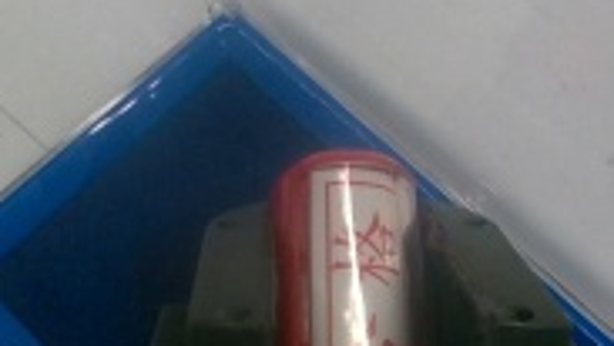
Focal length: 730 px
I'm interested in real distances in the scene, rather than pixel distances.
(1) distance point <582, 183> and point <484, 159>
Reply in plain English.
Solution: I get 0.023 meters.
(2) Check whether the distance from the camera to point <582, 183> exceeds 0.2 meters.
Solution: nope
(3) Which is more close to camera, point <317, 199> or point <394, 11>? Reply in plain English.
Solution: Point <317, 199>, I think.
(4) Give the depth of point <488, 18> relative to the camera. Reply in plain English.
Solution: Approximately 0.184 meters.
(5) How much distance separates the camera from point <484, 159>? Reply in plain English.
Solution: I'd estimate 0.169 meters.
(6) Compute the depth of point <481, 169> in camera coordinates. Reply in plain English.
Solution: That's 0.168 meters.
(7) From the viewpoint of this shot, is point <1, 102> under 0.08 meters away?
Solution: nope
(8) how far is point <317, 199> from point <394, 11> in real life
Reply in plain English.
Solution: About 0.094 meters apart.
